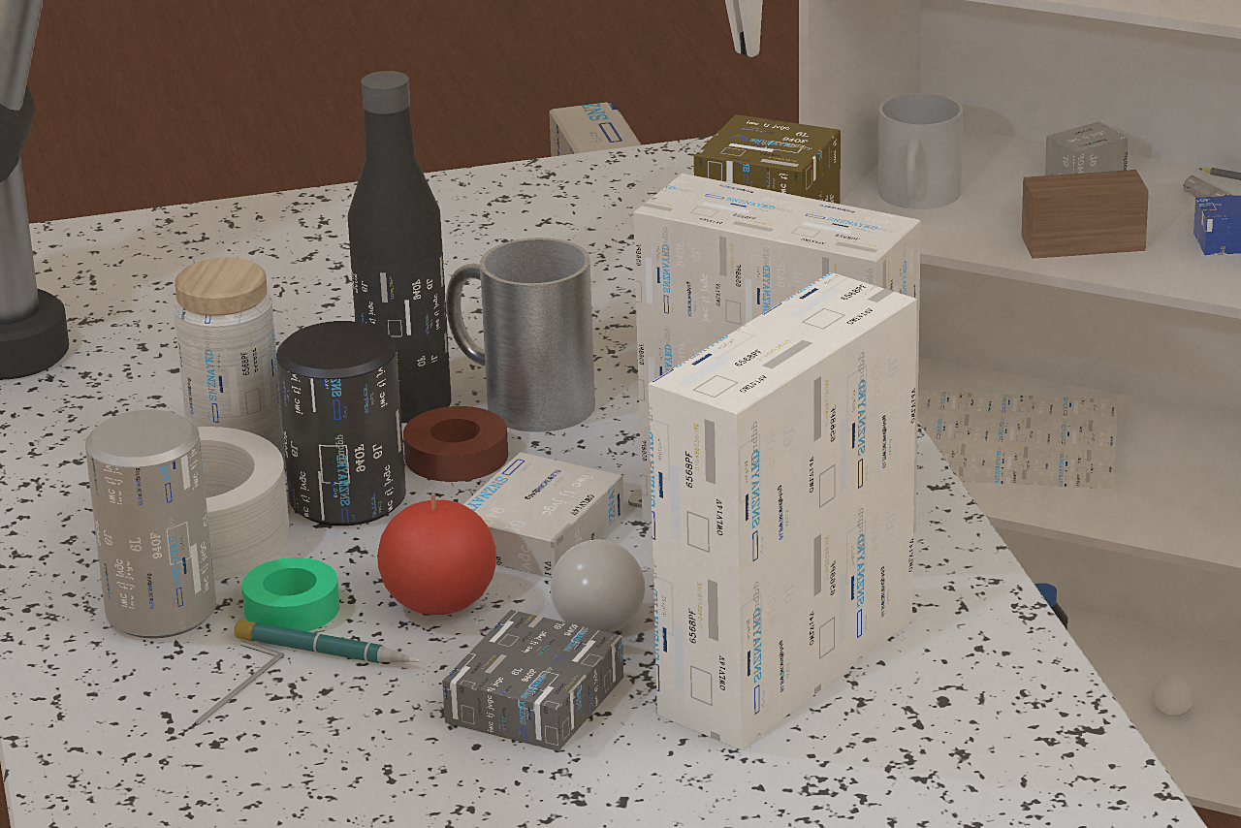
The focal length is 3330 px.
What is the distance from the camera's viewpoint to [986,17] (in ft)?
11.132

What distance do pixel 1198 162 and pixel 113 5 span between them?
251.4cm

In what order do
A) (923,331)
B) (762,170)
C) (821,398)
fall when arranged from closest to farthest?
(821,398) → (762,170) → (923,331)

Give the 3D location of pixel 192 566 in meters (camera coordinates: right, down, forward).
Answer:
(-0.251, 0.089, 1.949)

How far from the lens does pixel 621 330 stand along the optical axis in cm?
230.3

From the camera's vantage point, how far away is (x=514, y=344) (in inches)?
84.59

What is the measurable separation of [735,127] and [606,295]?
25.2 cm

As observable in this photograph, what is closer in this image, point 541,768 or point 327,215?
point 541,768

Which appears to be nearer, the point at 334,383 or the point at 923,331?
the point at 334,383

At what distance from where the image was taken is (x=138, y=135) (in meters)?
4.930

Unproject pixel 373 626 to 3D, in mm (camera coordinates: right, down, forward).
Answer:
(-146, 126, 1969)

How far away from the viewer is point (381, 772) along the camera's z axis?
183.4 cm

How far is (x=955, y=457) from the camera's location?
3.371m

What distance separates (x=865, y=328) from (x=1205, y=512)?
154.3 cm

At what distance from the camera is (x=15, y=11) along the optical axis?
7.065 ft

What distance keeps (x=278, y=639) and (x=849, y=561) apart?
1.114 ft

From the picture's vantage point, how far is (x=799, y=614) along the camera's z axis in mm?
1851
